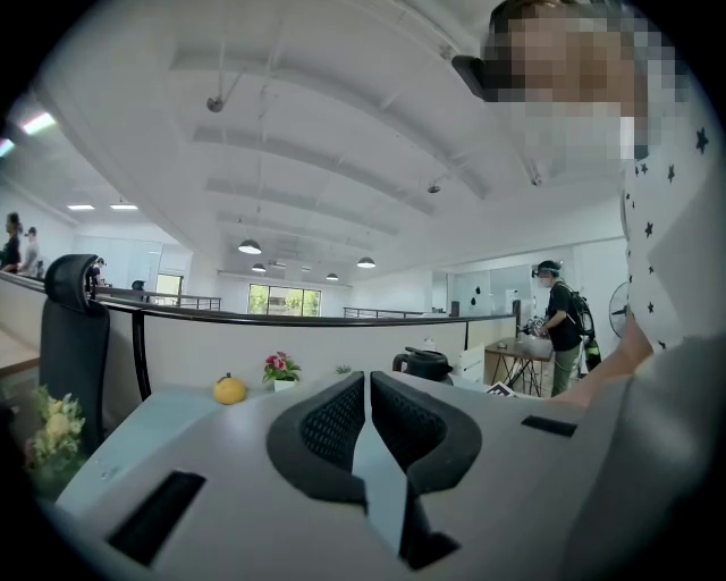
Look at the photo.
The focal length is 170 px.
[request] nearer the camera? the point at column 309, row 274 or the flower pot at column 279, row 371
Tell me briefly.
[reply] The flower pot at column 279, row 371 sits closer.
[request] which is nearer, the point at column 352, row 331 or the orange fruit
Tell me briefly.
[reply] The orange fruit is in front.
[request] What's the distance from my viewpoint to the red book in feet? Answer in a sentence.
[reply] I can't tell, because I don't see any red book.
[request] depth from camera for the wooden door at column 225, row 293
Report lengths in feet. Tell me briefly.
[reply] I can't spot any wooden door.
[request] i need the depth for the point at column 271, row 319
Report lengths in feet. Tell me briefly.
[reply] 1.8 ft or so.
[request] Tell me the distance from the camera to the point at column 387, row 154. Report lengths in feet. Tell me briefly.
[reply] Close to 8.3 ft.
